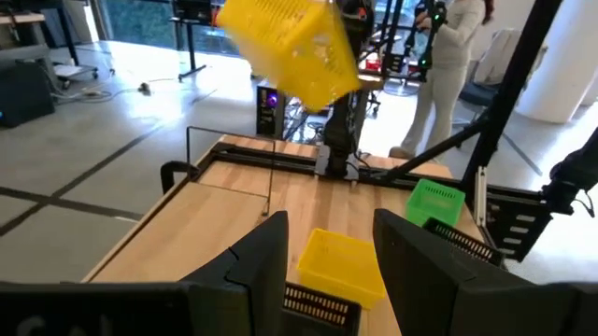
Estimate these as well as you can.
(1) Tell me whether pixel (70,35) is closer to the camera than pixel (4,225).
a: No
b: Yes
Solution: a: No
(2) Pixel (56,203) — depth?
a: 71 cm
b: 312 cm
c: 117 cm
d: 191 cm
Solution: d: 191 cm
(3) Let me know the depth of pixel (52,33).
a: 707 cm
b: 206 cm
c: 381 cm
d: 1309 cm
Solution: c: 381 cm
